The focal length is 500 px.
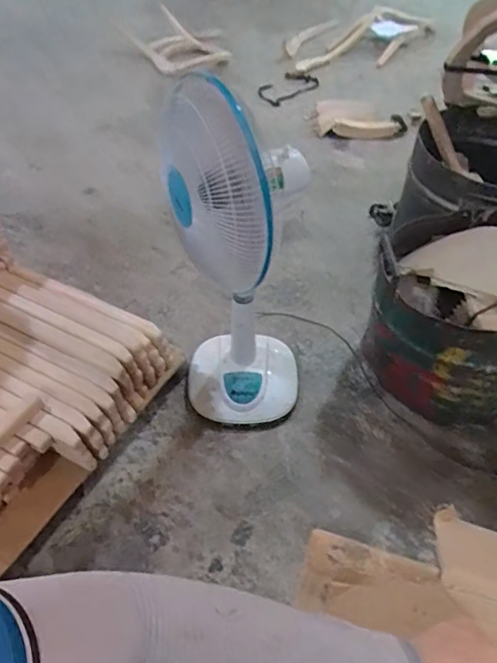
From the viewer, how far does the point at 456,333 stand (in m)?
1.245

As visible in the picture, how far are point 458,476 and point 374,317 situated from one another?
0.497 m

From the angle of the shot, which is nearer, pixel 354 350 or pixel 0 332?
pixel 0 332

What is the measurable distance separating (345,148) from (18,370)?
71.00 inches

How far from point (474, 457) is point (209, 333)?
0.901 meters

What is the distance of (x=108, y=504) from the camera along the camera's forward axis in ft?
4.354

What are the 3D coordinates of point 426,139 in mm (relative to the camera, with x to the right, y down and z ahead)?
(640, -688, 1804)

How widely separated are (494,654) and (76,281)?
176.7 cm

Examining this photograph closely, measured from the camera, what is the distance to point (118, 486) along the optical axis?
136.5 cm

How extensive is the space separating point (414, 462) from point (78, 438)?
89.2 centimetres

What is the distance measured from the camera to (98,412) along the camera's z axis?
1.256 m

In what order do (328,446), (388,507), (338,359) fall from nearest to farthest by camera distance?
(388,507) < (328,446) < (338,359)

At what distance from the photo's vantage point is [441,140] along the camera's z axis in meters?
1.813

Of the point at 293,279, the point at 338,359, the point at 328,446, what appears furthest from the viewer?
the point at 293,279

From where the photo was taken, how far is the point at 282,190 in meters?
1.035

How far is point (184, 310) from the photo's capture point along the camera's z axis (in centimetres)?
177.6

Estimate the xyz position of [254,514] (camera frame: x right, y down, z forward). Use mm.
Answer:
(16, 477, 1312)

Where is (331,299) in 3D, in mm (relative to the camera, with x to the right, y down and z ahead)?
(293, -113, 1780)

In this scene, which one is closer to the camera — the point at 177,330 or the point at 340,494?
the point at 340,494

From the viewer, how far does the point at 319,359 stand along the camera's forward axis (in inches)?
65.44

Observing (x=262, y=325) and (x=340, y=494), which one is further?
(x=262, y=325)

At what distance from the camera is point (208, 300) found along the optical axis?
174.0 cm

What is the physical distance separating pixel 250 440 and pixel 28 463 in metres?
0.584
